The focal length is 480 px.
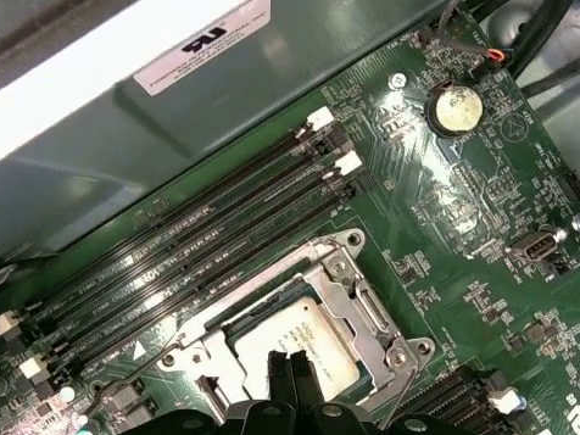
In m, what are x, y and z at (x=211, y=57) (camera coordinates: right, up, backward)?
(-0.017, 0.034, -0.103)

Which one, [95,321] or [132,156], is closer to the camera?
[132,156]

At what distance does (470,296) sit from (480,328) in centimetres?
1.5

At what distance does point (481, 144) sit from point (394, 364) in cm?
10.2

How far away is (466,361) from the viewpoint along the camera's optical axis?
0.21m

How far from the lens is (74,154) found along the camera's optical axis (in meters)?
0.11

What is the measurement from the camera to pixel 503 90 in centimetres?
21.4

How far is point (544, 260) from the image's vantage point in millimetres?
208

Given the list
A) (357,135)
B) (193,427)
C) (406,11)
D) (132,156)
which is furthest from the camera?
(357,135)

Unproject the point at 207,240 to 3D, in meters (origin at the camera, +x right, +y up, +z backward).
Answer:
(-0.035, -0.010, -0.205)

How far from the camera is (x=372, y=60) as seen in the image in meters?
0.21

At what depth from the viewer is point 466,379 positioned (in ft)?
0.68

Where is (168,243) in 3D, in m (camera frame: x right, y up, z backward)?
(-0.052, -0.011, -0.203)

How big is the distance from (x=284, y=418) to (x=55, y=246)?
0.14m

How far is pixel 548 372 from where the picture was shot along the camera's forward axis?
21.7 centimetres

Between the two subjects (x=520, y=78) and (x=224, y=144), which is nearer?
(x=224, y=144)

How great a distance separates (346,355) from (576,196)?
11.9cm

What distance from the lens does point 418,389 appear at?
8.40 inches

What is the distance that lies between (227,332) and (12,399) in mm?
98

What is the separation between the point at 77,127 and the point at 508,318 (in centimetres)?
19.4

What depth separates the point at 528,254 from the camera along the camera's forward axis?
0.20 metres

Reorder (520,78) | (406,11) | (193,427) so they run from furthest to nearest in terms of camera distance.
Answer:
(520,78) → (406,11) → (193,427)

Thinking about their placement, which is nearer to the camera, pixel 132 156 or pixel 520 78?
pixel 132 156
